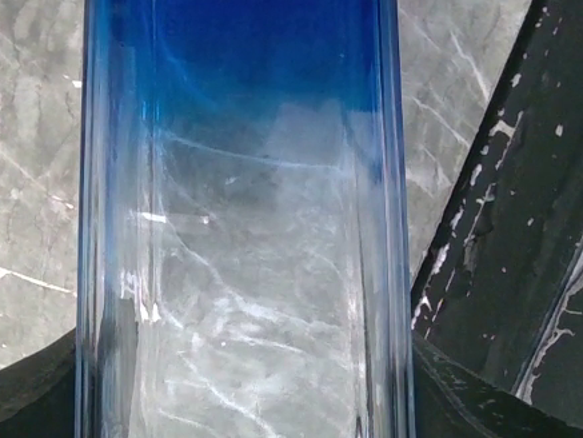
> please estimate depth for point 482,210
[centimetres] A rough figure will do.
Around 26 centimetres.
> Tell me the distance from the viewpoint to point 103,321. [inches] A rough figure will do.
Around 4 inches.
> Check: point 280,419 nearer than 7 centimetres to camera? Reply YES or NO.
NO.
